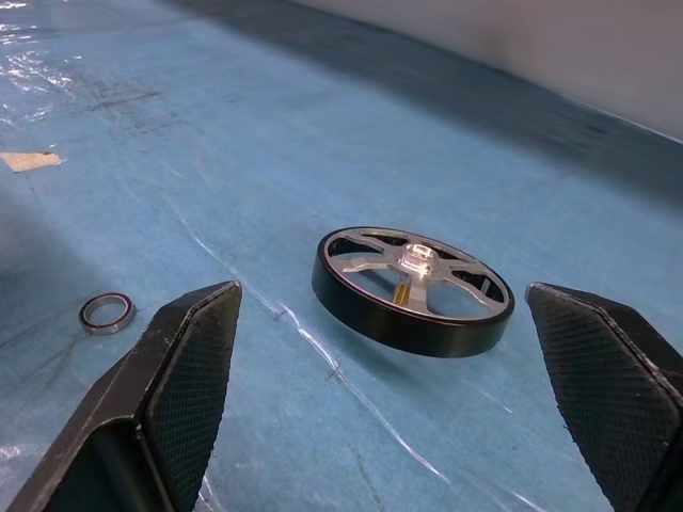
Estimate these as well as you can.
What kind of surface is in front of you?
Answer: It is a blue surface that looks covered with scuffed, creased clear plastic.
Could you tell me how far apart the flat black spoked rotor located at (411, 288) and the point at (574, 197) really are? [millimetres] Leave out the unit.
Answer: 222
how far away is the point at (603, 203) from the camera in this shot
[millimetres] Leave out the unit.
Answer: 311
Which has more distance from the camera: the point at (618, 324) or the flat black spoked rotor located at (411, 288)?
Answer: flat black spoked rotor located at (411, 288)
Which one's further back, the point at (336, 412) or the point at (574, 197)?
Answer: point at (574, 197)
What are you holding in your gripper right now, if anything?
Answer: Nothing at the moment
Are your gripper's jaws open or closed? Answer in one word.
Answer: Open
